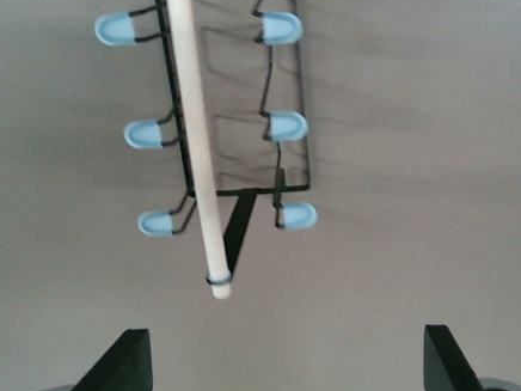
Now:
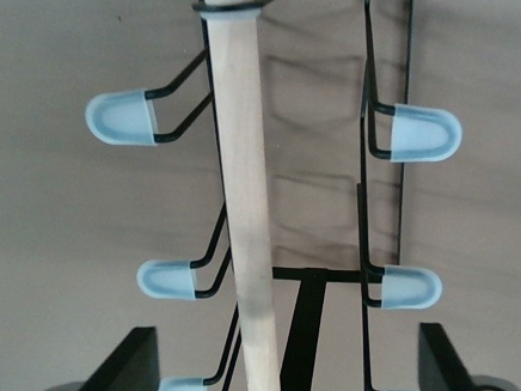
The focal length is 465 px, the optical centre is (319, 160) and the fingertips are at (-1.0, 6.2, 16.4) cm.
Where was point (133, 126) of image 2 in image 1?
[122, 33]
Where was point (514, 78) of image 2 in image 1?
[368, 31]
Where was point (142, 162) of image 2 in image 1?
[122, 105]
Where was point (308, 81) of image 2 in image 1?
[233, 43]
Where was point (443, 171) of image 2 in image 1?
[332, 102]
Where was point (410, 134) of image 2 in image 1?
[273, 26]
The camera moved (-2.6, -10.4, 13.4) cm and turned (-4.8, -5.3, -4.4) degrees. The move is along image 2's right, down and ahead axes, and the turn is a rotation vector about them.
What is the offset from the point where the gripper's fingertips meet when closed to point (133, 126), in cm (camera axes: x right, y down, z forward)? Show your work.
Match in image 1: (122, 33)
Lens distortion: small
With the camera's turn undone = (122, 33) rotated by (4.8, 5.3, 4.4) degrees = (178, -18)
Disparity in y = -18 - 126 = -144 px
Pixels from centre = -18 - 160 = -178 px
Depth = (focal length · move down - pixels from centre · move ahead) / disparity = (465 · (-10.4) - (-178) · 13.4) / (-144) = (-4836 - (-2385.2)) / (-144) = -2450.8 / (-144) = 17.0 cm
Right of the camera = (x - centre x) · depth / focal length = (133 - 319) · 17.0 / 465 = -6.8 cm
Down from the camera = (y - centre y) · depth / focal length = (126 - 160) · 17.0 / 465 = -1.2 cm
Offset = (right, down, depth) - fingertips = (-6.8, -1.2, 17.0) - (-1.0, 6.2, 16.4) = (-5.8, -7.4, 0.6) cm
Between the fingers? no
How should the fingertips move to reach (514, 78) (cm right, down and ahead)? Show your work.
Match in image 1: (368, 31)
Lens distortion: small
With the camera's turn undone = (368, 31) rotated by (4.8, 5.3, 4.4) degrees = (426, -8)
Disparity in x = 426 - 514 = -88 px
Pixels from centre = 426 - 319 = 107 px
Depth = (focal length · move right - pixels from centre · move ahead) / disparity = (465 · (-2.6) - 107 · 13.4) / (-88) = (-1209 - 1433.8) / (-88) = -2642.8 / (-88) = 30.0 cm
Right of the camera ≈ 12.7 cm
Down from the camera ≈ -5.4 cm
Offset = (right, down, depth) - fingertips = (12.7, -5.4, 30.0) - (-1.0, 6.2, 16.4) = (13.7, -11.6, 13.6) cm
Between the fingers? no
